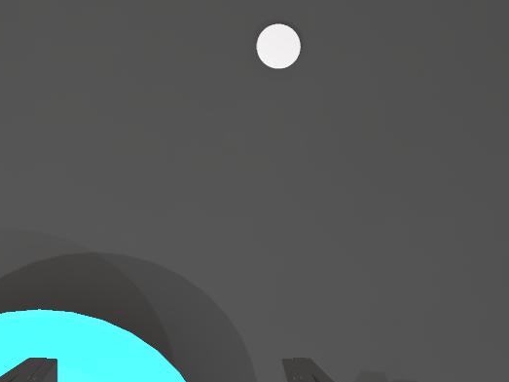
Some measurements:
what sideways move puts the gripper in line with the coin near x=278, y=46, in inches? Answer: 1.5 inches to the right
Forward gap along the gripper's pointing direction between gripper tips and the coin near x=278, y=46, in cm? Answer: about 13.7 centimeters
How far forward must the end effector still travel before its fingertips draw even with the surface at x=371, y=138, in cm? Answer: about 14.2 centimeters
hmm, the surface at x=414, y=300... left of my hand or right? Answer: right
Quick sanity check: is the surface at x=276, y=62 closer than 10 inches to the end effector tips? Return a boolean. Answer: true
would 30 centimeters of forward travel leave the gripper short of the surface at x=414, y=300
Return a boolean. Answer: false
